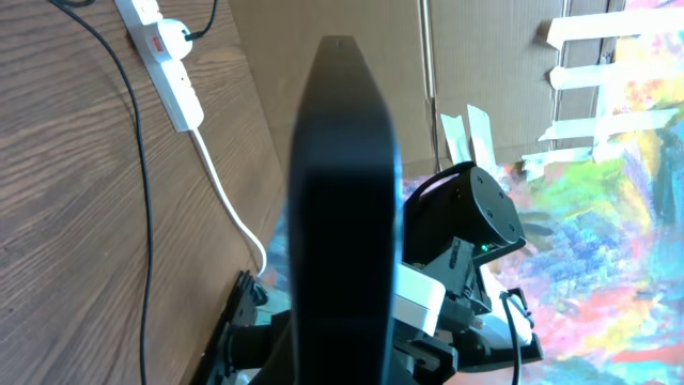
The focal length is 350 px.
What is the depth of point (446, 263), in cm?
22.9
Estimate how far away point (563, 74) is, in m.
0.826
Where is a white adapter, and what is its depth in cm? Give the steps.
Pixel: (157, 32)
Edges: (147, 68), (190, 47)
Span in pixels = √((190 − 147)² + (68 − 47)²) = 48 px
Actual span ≈ 6.5 cm
Distance = focal length × actual span ÷ span in pixels = 350 × 6.5 ÷ 48 = 47.4 cm
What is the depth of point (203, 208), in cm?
56.8
